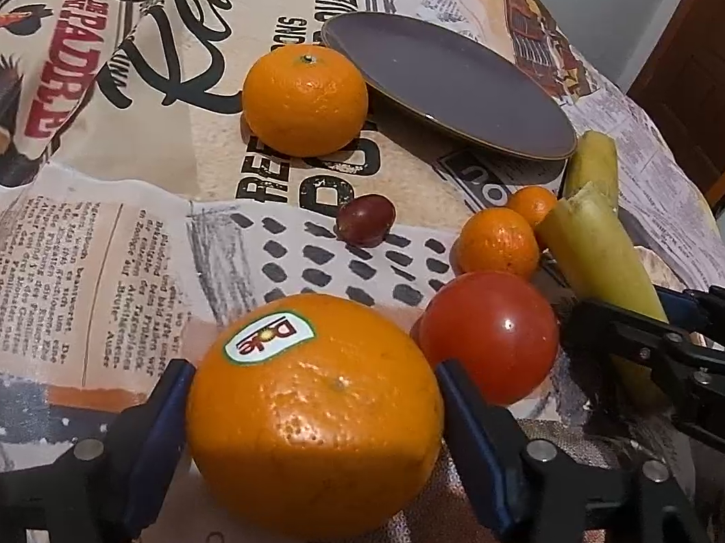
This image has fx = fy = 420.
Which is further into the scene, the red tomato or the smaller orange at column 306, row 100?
smaller orange
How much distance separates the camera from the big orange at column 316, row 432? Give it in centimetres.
7.9
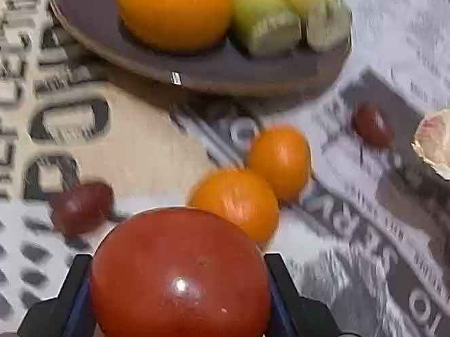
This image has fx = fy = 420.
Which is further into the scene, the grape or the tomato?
grape
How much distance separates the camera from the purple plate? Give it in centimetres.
21.7
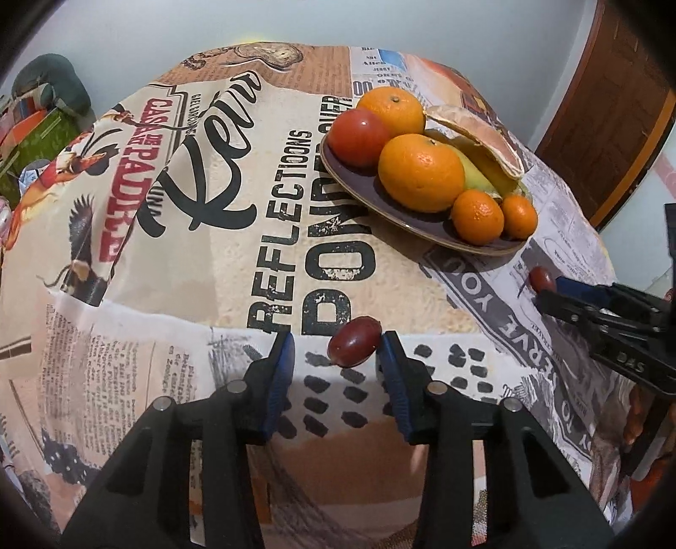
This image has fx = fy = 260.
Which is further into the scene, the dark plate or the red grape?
dark plate
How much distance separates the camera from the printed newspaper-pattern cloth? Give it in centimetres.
15.1
